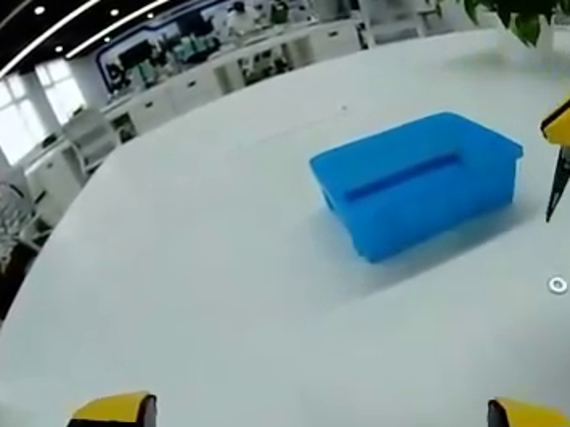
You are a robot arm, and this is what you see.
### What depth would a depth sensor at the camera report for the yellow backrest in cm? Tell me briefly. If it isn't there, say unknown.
unknown

